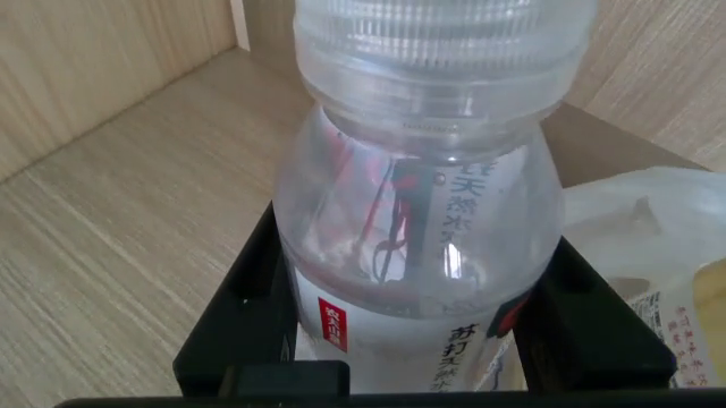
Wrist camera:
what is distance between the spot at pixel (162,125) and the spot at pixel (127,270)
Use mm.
approx 116 millimetres
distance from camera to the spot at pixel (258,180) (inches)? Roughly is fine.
The camera is 10 inches from the spot at pixel (258,180).
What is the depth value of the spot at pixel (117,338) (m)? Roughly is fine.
It's about 0.19 metres away.
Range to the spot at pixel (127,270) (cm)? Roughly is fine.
21 centimetres from the camera.
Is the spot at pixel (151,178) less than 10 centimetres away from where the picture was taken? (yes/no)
No.
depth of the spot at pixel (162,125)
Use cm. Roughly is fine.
27 centimetres from the camera.
